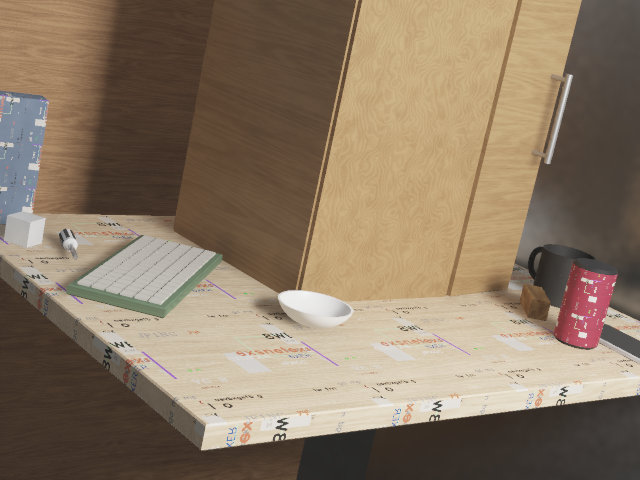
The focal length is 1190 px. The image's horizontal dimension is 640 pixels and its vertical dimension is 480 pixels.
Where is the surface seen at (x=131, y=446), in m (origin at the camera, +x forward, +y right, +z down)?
(2.368, -0.377, 0.413)

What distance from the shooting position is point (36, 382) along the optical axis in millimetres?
2187

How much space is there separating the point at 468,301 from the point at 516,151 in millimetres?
246

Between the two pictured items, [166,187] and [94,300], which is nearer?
[94,300]

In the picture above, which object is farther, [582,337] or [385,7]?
[582,337]

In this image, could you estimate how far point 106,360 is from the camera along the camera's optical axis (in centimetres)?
136.7

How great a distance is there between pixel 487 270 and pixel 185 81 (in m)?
0.674

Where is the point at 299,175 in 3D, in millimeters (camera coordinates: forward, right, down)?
(1651, -29, -90)

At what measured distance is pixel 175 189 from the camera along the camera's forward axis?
2235 mm

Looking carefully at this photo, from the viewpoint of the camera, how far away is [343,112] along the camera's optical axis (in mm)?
1598

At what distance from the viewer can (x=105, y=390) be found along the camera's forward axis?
2.286 meters

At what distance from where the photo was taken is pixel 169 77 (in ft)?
7.051

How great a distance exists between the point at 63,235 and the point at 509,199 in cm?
69.6

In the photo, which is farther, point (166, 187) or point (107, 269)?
point (166, 187)

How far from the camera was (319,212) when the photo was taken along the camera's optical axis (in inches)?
64.12

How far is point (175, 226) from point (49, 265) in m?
0.327

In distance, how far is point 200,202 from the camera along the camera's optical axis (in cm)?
183.6
